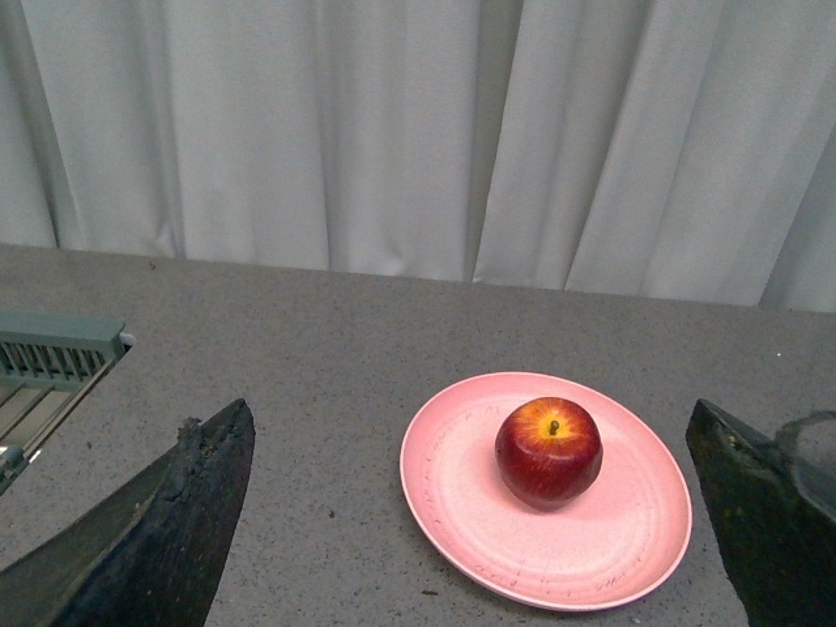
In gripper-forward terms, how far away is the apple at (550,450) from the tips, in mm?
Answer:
199mm.
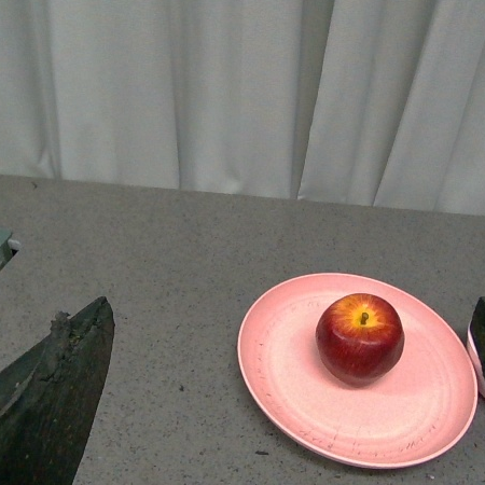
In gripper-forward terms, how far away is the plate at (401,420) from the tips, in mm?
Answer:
170mm.
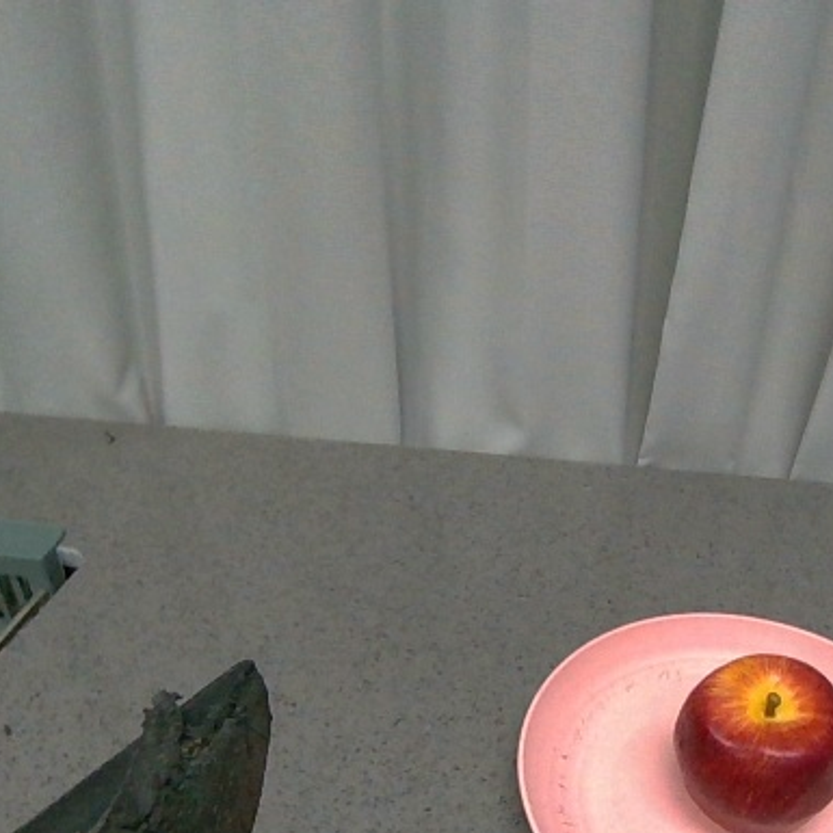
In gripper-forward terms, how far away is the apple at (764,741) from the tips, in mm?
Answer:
202mm.
